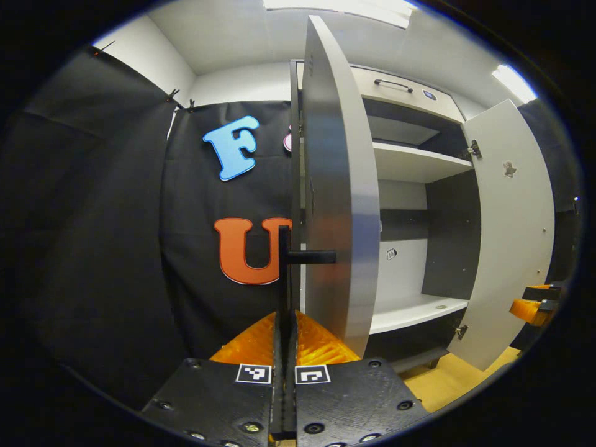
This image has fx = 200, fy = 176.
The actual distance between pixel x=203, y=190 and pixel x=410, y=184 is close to 31.0 inches.
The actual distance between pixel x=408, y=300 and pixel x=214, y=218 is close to 32.1 inches.
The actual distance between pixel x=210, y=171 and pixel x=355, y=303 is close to 31.6 inches.
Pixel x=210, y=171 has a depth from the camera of 29.1 inches.
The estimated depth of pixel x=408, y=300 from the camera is 23.4 inches.
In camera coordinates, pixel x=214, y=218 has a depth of 28.8 inches.
